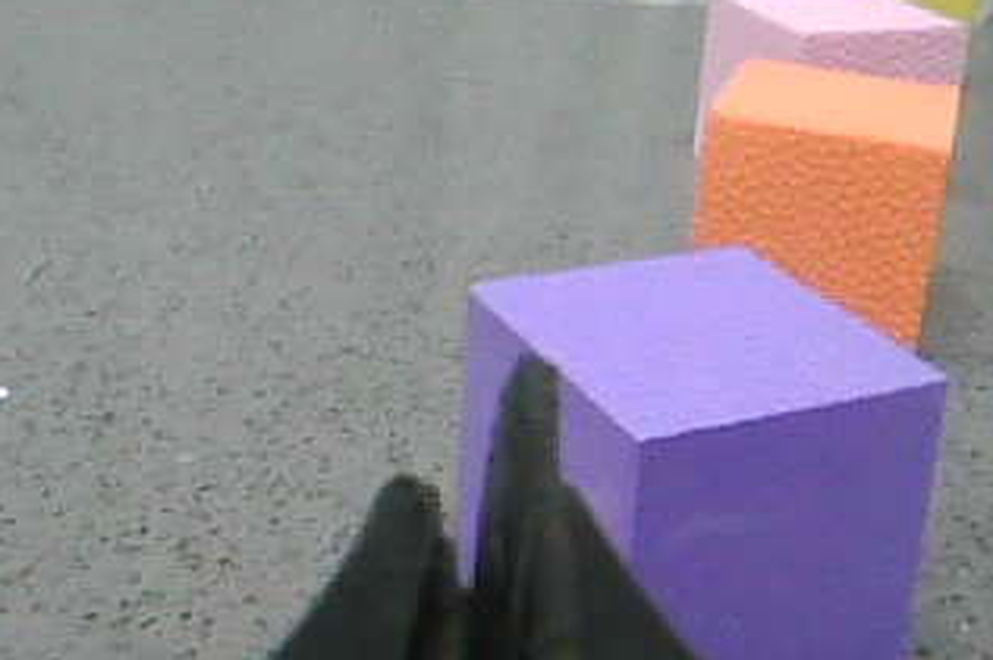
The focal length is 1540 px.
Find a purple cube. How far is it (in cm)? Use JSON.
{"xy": [749, 429], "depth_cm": 23.2}
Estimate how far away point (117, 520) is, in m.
0.303
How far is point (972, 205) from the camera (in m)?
0.512
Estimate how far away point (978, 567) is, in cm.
30.6
